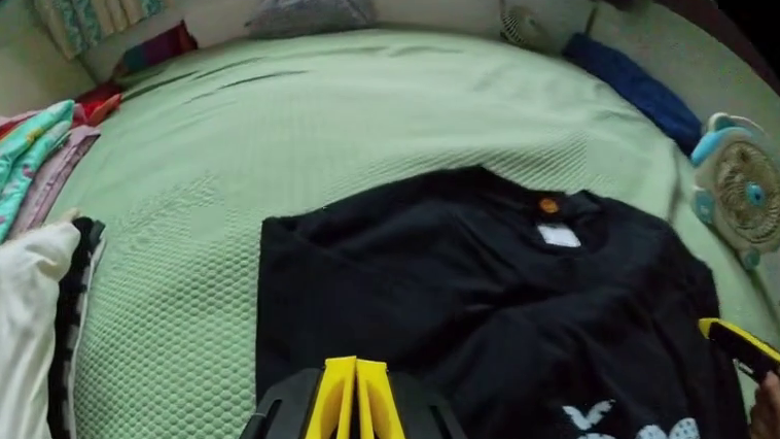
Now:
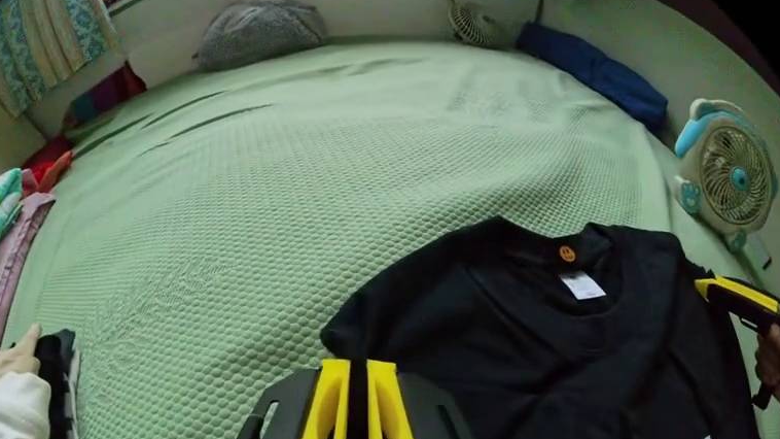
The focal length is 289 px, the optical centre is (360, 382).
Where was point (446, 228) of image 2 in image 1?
[429, 168]
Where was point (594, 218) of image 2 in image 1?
[587, 188]
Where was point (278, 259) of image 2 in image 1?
[284, 177]
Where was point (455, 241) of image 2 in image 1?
[434, 177]
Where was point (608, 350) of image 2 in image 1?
[577, 288]
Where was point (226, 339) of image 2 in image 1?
[229, 225]
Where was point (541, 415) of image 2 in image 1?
[495, 322]
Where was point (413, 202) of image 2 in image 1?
[408, 148]
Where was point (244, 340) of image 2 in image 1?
[242, 229]
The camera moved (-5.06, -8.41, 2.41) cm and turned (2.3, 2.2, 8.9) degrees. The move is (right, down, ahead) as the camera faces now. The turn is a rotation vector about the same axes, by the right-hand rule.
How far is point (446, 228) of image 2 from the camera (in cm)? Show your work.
Match in image 1: (429, 168)
Lens distortion: too large to triangulate
Depth: about 25.1 cm
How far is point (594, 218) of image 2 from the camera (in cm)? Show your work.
Match in image 1: (587, 188)
Lens distortion: too large to triangulate
Depth: about 27.5 cm
